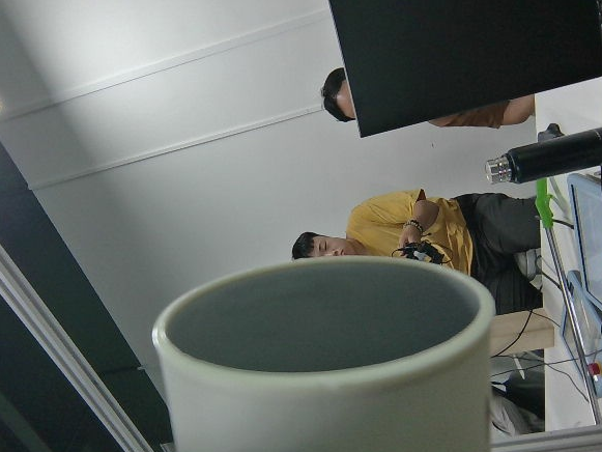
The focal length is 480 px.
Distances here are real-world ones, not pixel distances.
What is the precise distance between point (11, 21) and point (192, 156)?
107.9 centimetres

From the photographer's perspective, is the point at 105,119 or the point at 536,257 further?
the point at 105,119

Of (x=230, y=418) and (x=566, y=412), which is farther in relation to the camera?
(x=566, y=412)

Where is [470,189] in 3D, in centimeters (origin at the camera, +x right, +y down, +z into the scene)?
(95.0, -20.6, 268.6)

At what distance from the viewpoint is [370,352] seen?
0.155m

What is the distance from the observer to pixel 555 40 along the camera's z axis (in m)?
0.602

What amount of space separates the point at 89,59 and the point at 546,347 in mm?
2414

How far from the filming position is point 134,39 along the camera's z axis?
7.798ft

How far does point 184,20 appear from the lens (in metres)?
2.330

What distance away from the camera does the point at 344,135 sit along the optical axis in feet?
8.421

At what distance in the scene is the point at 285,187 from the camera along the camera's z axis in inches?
106.84

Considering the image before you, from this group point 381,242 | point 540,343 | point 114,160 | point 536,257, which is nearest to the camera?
point 540,343

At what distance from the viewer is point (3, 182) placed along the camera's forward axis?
260.8 centimetres

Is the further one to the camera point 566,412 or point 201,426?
point 566,412

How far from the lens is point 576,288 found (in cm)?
117.1

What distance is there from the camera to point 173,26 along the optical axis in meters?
2.343

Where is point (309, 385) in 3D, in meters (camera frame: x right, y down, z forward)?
(0.002, 0.030, 0.089)

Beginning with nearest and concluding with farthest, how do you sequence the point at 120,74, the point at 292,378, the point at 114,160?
the point at 292,378, the point at 120,74, the point at 114,160

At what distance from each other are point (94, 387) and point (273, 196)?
6.460ft

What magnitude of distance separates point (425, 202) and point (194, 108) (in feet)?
4.313

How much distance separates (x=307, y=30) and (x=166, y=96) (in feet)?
2.632

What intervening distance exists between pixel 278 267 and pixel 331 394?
0.233 ft

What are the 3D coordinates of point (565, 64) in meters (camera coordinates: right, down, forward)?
(0.334, -0.204, 0.607)
